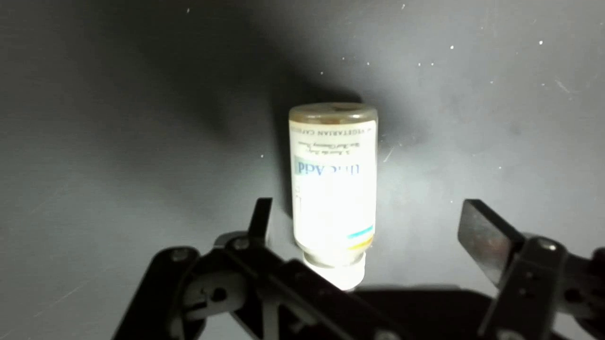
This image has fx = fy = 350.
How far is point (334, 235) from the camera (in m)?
0.191
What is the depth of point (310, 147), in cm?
18.0
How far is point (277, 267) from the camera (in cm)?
9.6
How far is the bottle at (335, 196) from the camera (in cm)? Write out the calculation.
Physical size ≈ 4.7 cm
Endpoints: (292, 196), (375, 196)
Size in the image = 375 - 292 = 83 px
Depth = focal length × physical size / size in the image = 350 × 4.7 / 83 = 19.8 cm
